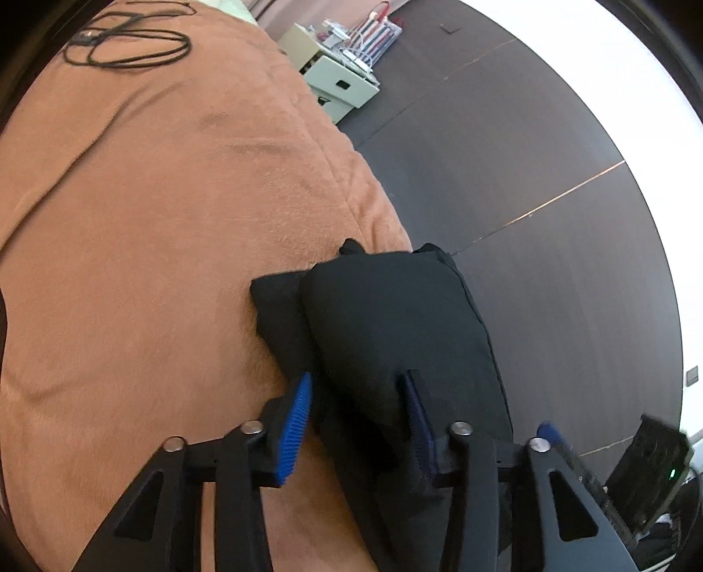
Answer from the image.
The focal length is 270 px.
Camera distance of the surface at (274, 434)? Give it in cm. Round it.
7 cm
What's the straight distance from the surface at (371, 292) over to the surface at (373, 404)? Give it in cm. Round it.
6 cm
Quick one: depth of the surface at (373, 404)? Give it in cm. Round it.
11 cm
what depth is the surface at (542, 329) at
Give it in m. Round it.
0.84 m
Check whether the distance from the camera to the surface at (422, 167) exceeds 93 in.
no
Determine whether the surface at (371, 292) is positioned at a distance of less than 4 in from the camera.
no
